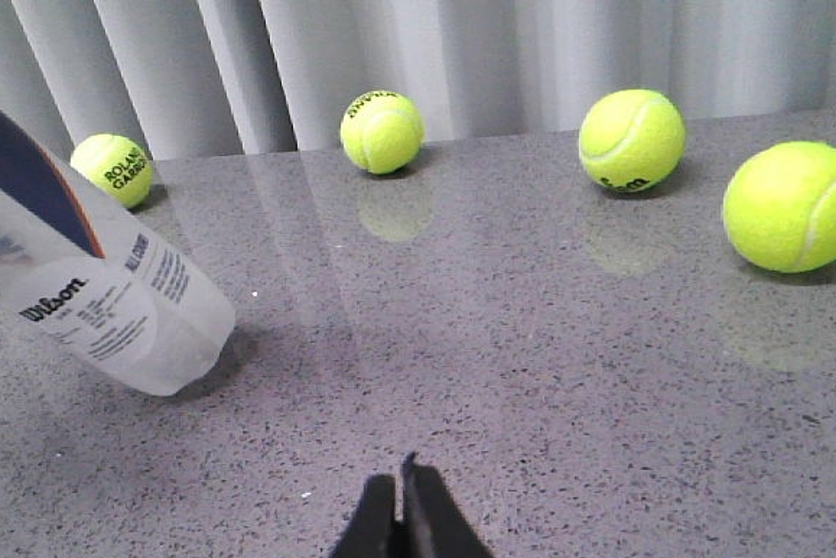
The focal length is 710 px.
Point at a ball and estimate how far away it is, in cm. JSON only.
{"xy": [791, 195], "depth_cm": 35.0}
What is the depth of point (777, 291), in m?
0.372
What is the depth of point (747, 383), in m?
0.320
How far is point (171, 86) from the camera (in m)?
0.722
